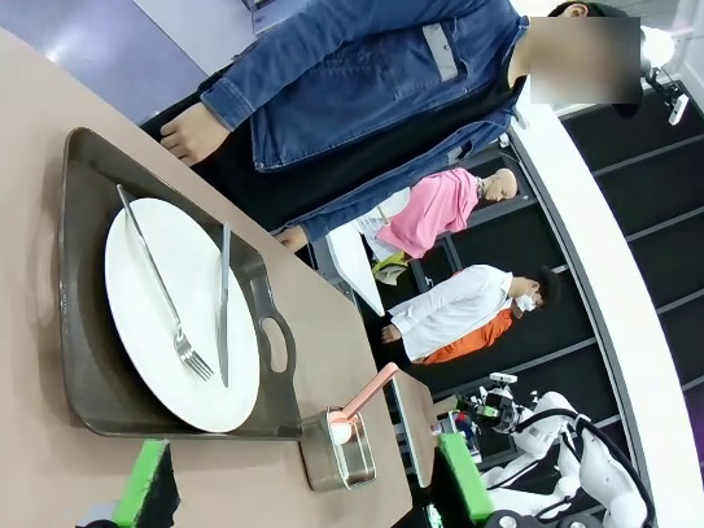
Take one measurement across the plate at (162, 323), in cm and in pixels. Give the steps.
Actual size ≈ 24.8 cm
Opposite edges: (135, 200), (227, 430)
Size in the image = √((227 − 135)² + (430 − 200)²) = 248 px
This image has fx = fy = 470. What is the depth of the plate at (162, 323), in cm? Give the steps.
Depth = focal length × actual size ÷ size in the image = 470 × 24.8 ÷ 248 = 47.0 cm
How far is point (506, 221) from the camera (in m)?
4.391
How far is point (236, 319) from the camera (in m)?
0.570
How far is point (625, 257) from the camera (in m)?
3.538
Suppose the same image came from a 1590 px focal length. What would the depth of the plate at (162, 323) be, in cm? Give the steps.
Depth = focal length × actual size ÷ size in the image = 1590 × 24.8 ÷ 248 = 159.0 cm
